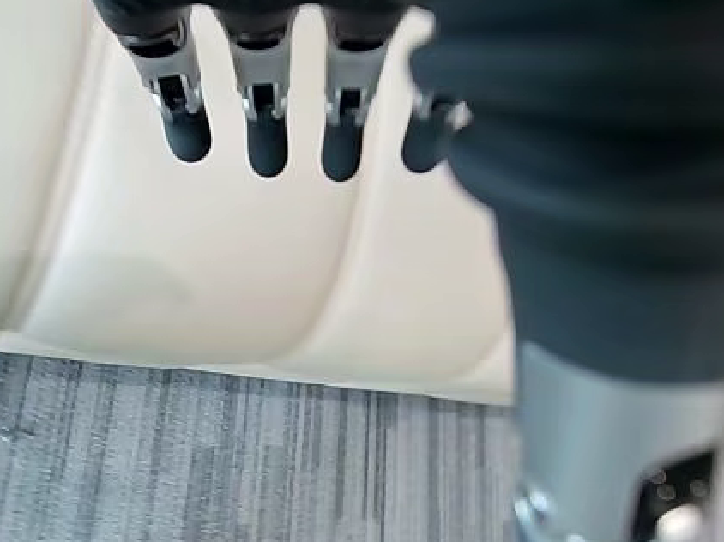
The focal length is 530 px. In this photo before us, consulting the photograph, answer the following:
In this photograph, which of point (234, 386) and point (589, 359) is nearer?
point (589, 359)

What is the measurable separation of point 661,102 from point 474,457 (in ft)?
3.347

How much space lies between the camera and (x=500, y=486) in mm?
1034

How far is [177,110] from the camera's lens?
156 mm

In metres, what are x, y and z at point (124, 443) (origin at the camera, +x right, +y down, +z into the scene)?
(-0.265, 0.191, 0.600)

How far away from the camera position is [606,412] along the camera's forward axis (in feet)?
0.233

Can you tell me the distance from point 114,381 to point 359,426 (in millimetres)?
370

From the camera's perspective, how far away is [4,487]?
526mm

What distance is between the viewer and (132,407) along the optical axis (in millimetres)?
607

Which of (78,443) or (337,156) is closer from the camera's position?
(337,156)

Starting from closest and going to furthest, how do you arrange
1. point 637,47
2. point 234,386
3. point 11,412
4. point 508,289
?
point 637,47, point 508,289, point 11,412, point 234,386

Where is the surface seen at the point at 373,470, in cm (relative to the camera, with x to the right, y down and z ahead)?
(1.6, 30.5, 83.3)

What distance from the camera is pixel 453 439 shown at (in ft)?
3.137

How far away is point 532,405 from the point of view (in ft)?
0.264

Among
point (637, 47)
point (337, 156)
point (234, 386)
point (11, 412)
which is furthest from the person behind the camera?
point (234, 386)

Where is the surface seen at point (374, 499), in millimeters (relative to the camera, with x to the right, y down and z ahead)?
(19, 348, 833)

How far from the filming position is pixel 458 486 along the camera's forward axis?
0.961m

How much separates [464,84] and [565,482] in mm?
58

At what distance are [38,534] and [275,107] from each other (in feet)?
1.888

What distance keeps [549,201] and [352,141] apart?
4.66 inches

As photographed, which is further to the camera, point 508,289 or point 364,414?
point 364,414

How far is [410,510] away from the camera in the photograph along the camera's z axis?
0.882 m

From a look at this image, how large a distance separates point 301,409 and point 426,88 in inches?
28.36
